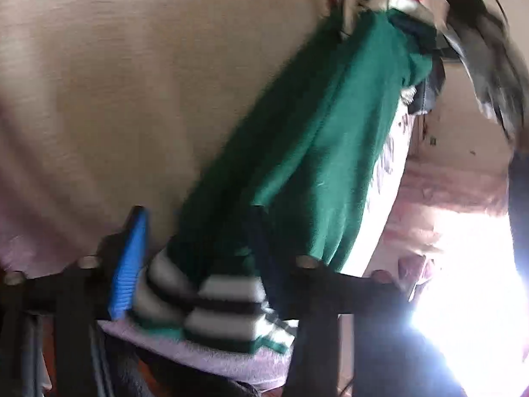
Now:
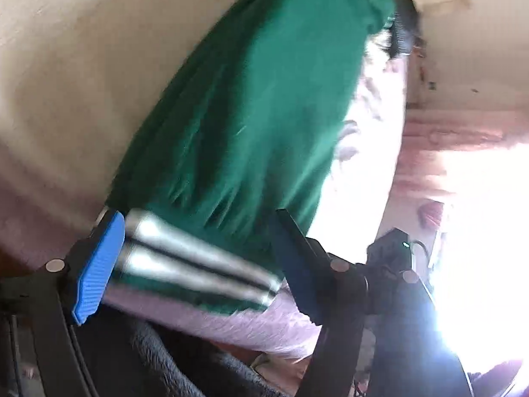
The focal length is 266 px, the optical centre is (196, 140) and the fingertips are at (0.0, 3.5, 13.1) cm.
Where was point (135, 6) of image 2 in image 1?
[218, 11]
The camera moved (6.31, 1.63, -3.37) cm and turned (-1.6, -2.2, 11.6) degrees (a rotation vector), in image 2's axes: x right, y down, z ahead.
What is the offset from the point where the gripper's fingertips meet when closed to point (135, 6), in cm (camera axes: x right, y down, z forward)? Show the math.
Match in image 1: (218, 11)
Lens distortion: too large to triangulate
Depth ≈ 23.7 cm
Right of the camera ≈ -6.1 cm
Down from the camera ≈ -13.4 cm
From the fingertips = (right, down, depth) - fingertips = (-6.1, -13.4, 23.7) - (0.0, 3.5, 13.1) = (-6.1, -16.9, 10.6) cm
Between the fingers? no
